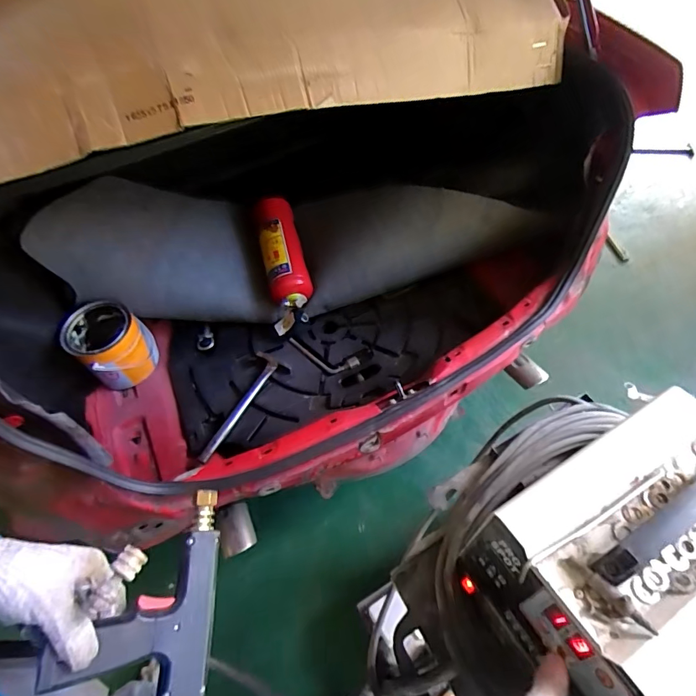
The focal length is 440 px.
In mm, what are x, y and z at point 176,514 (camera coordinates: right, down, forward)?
(-306, 297, 782)

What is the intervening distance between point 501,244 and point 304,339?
1.840 feet

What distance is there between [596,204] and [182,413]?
1.08 meters

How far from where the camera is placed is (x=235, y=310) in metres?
1.17

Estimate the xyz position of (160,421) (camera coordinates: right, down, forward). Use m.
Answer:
(-0.468, 0.183, 1.096)

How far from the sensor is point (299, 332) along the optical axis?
1216 millimetres

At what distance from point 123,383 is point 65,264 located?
0.32 m

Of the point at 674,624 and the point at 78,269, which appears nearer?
the point at 674,624

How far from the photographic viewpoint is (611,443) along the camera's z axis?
1.734 ft

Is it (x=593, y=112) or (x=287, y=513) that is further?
(x=287, y=513)

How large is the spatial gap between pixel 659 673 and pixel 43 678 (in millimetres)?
539

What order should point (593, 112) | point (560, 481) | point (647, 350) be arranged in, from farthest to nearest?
point (647, 350)
point (593, 112)
point (560, 481)

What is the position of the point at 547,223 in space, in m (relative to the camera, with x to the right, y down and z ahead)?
(0.469, -0.292, 1.034)

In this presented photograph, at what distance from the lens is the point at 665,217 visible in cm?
214.0

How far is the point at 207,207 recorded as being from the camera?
136.1cm

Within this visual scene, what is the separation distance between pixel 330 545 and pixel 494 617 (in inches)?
32.60

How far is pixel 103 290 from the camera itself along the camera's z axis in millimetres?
1096

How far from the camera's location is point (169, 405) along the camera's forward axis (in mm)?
1131

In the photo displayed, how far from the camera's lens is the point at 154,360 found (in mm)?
1162

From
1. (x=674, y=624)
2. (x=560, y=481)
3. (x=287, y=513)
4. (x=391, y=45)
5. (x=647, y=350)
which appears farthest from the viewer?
(x=647, y=350)

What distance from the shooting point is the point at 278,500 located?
1372 millimetres

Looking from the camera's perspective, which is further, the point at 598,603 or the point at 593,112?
the point at 593,112

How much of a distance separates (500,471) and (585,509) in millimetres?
183
